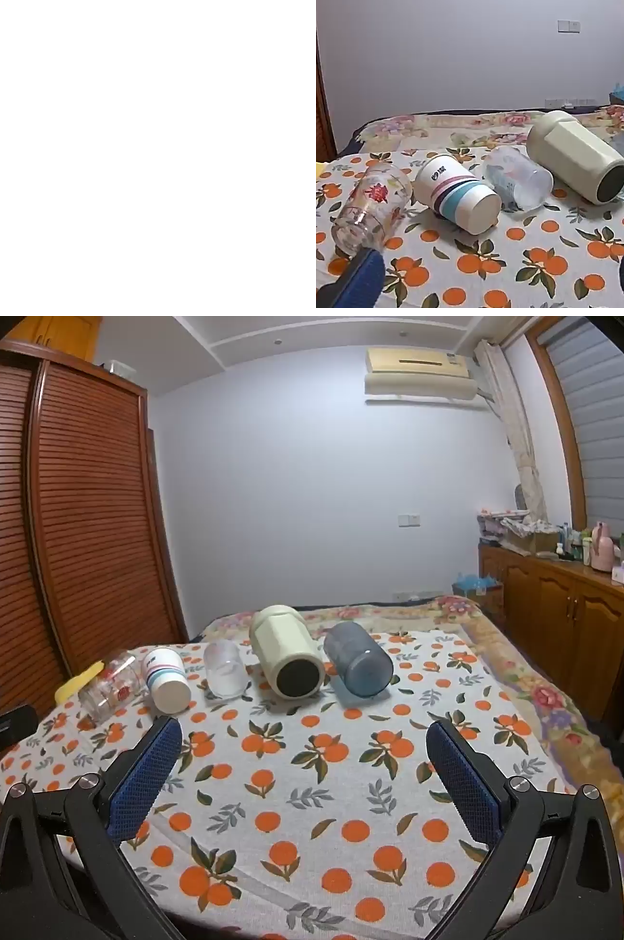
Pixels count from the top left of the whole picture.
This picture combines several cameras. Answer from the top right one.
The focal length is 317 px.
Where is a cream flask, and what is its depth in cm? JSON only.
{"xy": [575, 158], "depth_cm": 38.9}
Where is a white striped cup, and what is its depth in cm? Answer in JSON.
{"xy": [454, 194], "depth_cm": 33.2}
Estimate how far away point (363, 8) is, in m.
1.891
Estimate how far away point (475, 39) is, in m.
2.115
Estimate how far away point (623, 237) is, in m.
0.338
